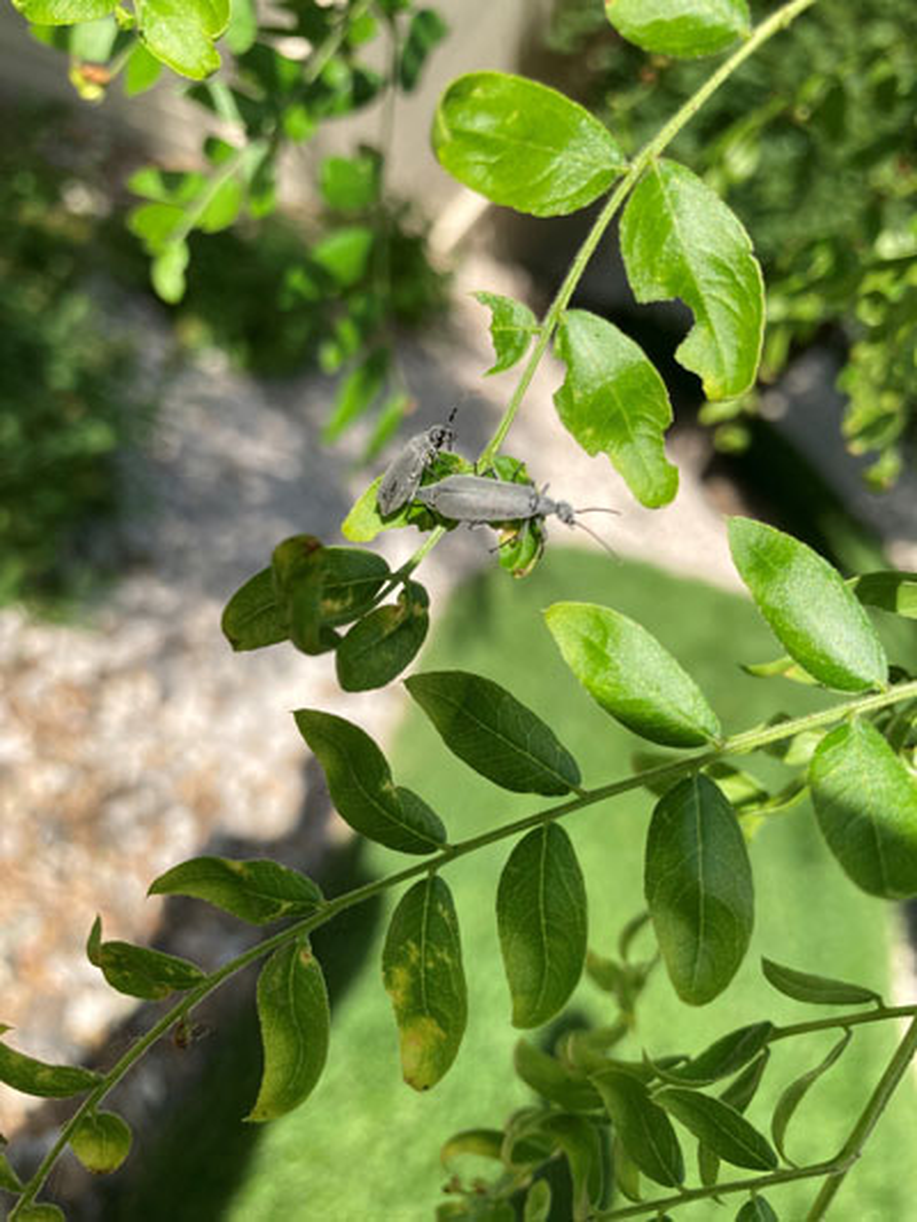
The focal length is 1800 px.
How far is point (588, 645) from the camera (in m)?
0.17
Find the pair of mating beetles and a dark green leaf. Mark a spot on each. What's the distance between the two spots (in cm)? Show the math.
Pair of mating beetles: pixel (466, 489), depth ~ 17.5 cm
Dark green leaf: pixel (698, 273), depth ~ 17.2 cm
Offset across the image ~ 3.0 cm
Depth offset = 17.5 - 17.2 = 0.3 cm
Straight-line distance = sqrt(offset across the image**2 + depth offset**2) = sqrt(3.0**2 + 0.3**2) = 3.0 cm
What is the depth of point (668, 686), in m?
0.17
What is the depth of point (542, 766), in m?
0.17
